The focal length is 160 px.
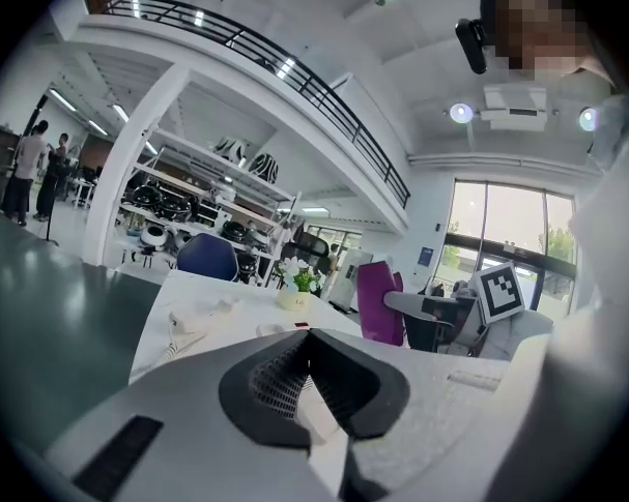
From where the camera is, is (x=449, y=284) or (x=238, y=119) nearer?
(x=238, y=119)

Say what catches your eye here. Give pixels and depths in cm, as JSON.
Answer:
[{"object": "handset", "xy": [192, 320], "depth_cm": 22.8}]

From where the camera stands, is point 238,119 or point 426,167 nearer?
point 238,119

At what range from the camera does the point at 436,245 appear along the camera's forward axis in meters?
3.291

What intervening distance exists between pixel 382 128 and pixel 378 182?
5.629 feet

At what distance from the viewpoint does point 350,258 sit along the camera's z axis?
448.6 cm

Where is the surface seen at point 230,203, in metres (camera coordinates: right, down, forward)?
(-0.957, -0.548, 1.621)

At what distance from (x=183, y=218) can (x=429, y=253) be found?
470.6cm

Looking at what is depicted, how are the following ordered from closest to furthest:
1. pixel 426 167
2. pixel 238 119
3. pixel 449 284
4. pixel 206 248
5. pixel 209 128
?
pixel 206 248
pixel 238 119
pixel 209 128
pixel 449 284
pixel 426 167

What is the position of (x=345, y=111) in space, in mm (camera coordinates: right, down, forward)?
(585, -2550, 2278)

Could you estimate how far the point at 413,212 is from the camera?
386.3 centimetres

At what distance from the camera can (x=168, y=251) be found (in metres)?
1.447

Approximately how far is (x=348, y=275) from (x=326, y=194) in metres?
2.297

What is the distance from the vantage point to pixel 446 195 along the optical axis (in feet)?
10.928

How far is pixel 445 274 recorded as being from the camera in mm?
3163

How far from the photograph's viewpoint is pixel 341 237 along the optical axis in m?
5.268

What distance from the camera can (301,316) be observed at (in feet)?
1.787

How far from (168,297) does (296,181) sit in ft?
12.636
